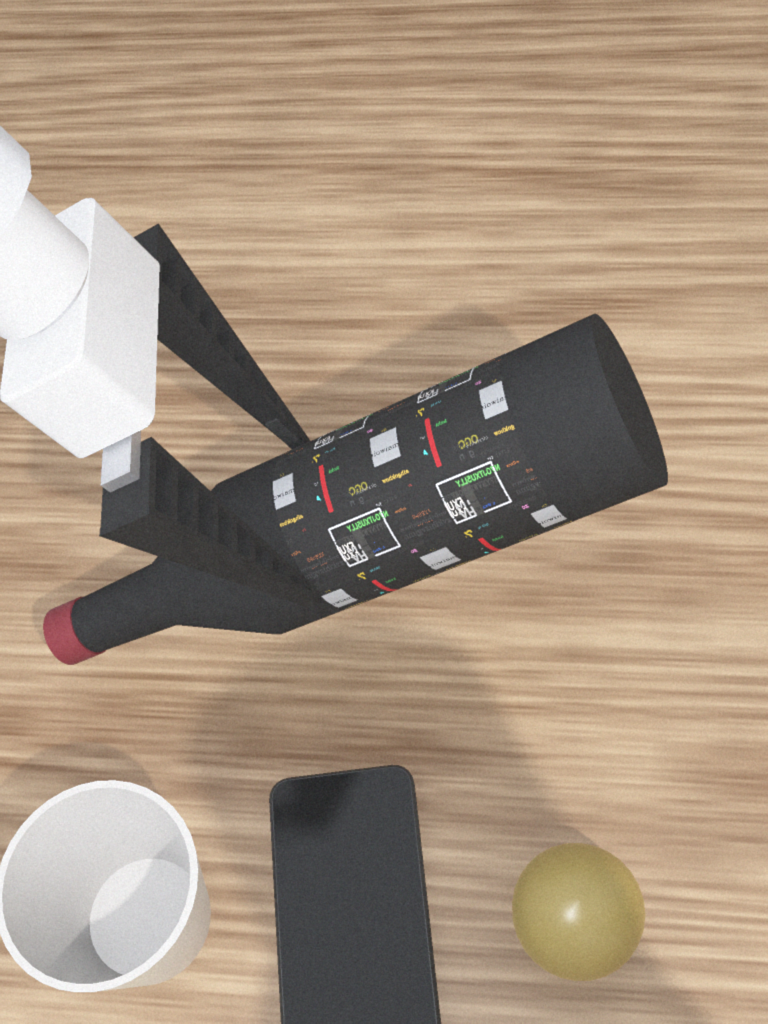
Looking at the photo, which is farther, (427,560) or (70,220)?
(427,560)

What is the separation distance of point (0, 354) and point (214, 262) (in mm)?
140

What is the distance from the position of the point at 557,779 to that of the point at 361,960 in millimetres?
124

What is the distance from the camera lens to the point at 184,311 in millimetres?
498

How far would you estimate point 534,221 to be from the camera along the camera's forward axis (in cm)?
75.2

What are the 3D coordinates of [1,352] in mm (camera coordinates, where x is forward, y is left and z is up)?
(744, 230, 96)

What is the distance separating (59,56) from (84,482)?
0.350 metres

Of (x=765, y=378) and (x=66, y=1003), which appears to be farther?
(x=765, y=378)

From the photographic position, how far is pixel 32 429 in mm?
715

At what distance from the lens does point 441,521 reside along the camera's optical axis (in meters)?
0.503

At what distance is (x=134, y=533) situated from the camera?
428 millimetres

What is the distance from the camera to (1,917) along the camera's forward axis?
503 millimetres

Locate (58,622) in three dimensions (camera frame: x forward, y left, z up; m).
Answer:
(0.598, 0.157, -0.053)

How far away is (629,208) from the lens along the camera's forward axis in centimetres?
74.9

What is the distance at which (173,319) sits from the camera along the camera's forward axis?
1.643 feet

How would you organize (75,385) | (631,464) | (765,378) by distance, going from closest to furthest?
(75,385), (631,464), (765,378)

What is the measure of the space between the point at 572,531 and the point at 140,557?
23.2 centimetres
